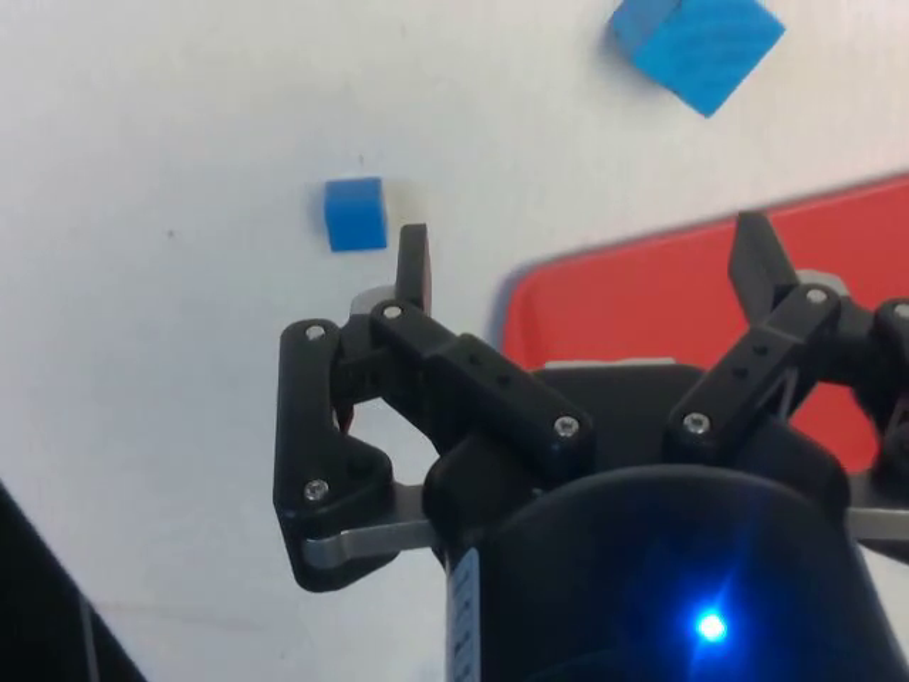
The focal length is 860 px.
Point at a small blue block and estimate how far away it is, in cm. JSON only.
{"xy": [355, 206], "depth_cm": 44.2}
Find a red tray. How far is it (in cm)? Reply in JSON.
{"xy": [655, 297], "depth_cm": 51.8}
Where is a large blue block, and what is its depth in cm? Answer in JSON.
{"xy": [699, 49], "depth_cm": 37.6}
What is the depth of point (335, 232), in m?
0.45
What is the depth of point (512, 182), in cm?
46.8
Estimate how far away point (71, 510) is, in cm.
61.0
